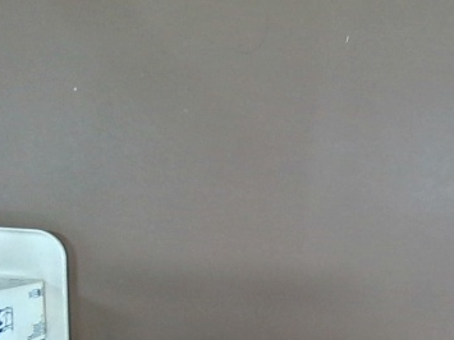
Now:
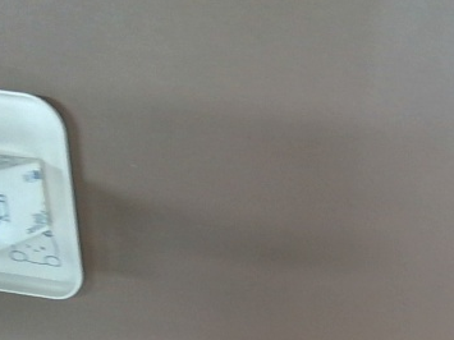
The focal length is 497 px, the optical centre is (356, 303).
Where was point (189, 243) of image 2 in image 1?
out of view
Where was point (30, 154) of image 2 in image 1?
[35, 276]
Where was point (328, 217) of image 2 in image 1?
[280, 314]
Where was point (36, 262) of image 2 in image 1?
out of view
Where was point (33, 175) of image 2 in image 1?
[36, 293]
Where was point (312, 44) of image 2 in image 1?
[262, 184]
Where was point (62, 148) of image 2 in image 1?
[62, 271]
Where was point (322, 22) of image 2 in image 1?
[269, 169]
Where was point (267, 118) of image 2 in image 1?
[229, 239]
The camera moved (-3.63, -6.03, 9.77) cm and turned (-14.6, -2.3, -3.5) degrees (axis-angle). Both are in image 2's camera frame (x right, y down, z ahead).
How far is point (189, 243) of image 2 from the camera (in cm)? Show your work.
Same point in image 1: out of view, so can't triangulate
Depth by eye ≈ 52.9 cm
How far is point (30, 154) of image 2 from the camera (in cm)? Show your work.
Same point in image 1: (35, 276)
Lens distortion: too large to triangulate
Depth by eye ≈ 50.5 cm
